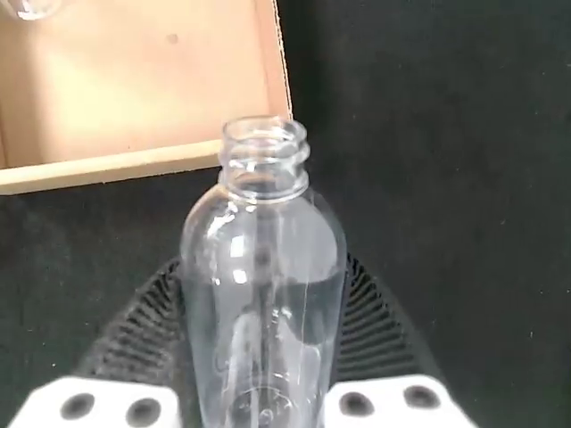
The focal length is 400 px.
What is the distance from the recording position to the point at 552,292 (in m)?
0.253

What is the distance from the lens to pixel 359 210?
0.791 ft

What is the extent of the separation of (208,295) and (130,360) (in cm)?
2.6

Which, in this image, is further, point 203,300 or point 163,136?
point 163,136

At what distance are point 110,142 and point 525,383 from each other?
287 millimetres

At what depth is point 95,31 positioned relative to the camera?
22.4 cm

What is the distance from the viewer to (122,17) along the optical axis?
8.87 inches

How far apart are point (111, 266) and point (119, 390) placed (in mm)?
163

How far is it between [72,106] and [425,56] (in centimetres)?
20.5

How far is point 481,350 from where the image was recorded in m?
0.248

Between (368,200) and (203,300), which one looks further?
(368,200)

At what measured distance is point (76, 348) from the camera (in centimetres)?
22.8

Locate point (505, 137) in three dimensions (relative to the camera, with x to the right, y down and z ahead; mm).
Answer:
(138, -44, 250)

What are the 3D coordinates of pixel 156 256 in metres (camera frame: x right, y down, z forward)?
(-0.070, 0.027, 0.231)

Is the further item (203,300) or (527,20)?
(527,20)

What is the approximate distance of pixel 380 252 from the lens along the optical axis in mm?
242

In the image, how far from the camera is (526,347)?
251 mm

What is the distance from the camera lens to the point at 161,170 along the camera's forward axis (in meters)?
0.211

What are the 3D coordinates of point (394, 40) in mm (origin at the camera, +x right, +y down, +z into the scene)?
(68, -101, 243)

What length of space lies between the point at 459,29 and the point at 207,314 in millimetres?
233

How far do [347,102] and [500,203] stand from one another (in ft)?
0.370
